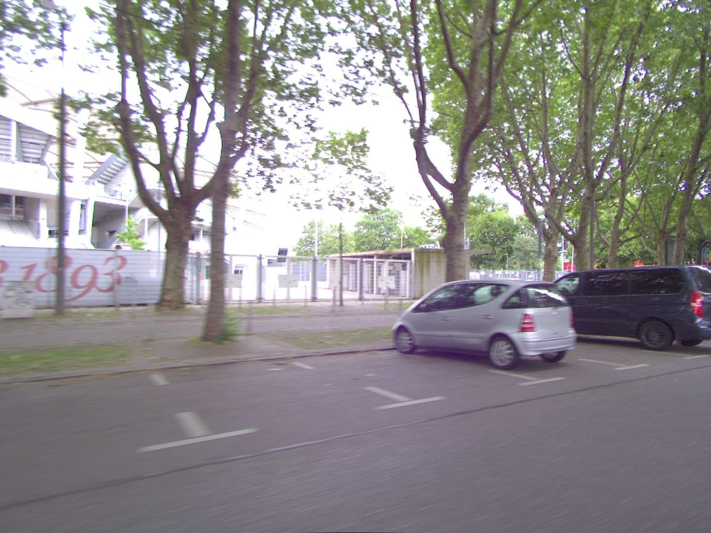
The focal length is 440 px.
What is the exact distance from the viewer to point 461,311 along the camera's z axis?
830 cm

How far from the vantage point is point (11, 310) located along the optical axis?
13.5 metres

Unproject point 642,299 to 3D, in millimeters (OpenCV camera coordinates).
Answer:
(6744, 749, 10274)

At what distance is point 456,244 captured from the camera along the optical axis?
13643mm

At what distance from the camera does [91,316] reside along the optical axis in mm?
14024

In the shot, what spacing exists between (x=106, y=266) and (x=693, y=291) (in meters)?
21.6

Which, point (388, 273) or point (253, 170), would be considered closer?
point (253, 170)

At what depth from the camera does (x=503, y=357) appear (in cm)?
762

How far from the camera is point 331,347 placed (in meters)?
9.92

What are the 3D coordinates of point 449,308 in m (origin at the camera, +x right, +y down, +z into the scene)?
(1.84, 0.80, 8.55)

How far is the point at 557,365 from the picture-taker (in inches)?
302

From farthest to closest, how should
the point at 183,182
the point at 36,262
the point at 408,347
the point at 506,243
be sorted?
the point at 506,243 > the point at 36,262 > the point at 183,182 > the point at 408,347

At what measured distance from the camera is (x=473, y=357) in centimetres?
863

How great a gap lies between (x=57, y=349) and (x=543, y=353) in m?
9.75

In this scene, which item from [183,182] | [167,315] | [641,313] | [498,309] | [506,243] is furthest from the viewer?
[506,243]

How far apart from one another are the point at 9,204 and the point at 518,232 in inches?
2934

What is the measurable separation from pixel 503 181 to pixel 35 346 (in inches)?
1104

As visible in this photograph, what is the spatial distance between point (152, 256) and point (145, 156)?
7.28m

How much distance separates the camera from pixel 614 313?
35.2ft

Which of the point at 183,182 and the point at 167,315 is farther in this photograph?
the point at 183,182

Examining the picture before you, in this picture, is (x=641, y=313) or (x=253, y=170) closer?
(x=641, y=313)

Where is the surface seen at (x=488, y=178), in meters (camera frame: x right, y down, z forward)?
(8.36, -5.31, 27.58)

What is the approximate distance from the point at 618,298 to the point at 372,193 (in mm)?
12764
